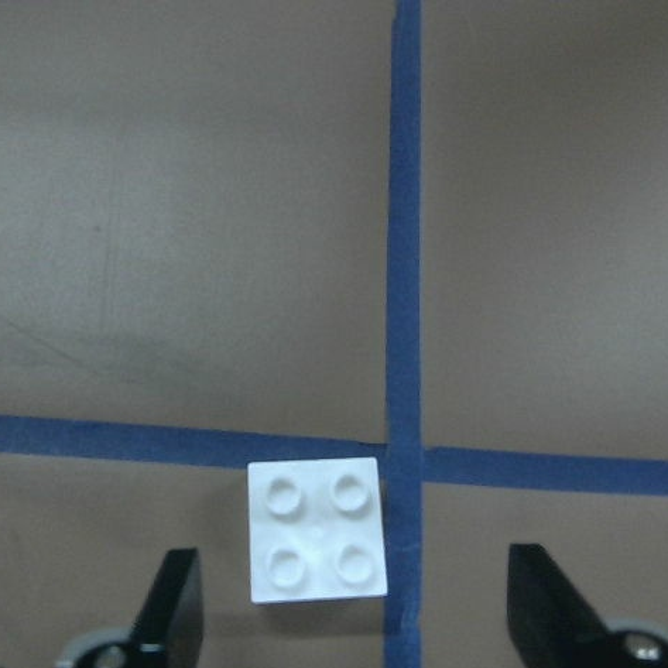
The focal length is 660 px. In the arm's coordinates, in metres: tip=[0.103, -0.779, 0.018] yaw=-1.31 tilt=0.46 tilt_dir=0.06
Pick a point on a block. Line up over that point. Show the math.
Block: at (315, 511)
Going straight down, the gripper lands at: (352, 575)
Error right in the picture ≈ -0.009 m
Error up in the picture ≈ 0.015 m
Picture right, in the arm's axes = (cos(yaw), sin(yaw)) = (cos(-1.31), sin(-1.31)) = (0.258, -0.966)
Picture up, in the arm's axes = (-sin(yaw), cos(yaw)) = (0.966, 0.258)
Move = error right × picture right + error up × picture up = -0.009 × (0.258, -0.966) + 0.015 × (0.966, 0.258) = (0.012, 0.013) m
Goal = tip + move = (0.103, -0.779) + (0.012, 0.013) = (0.115, -0.766) m
Distance to move = √(0.012² + 0.013²) = 0.018 m
Lined up already (within 0.02 m)? 0.018 < 0.02, so yes
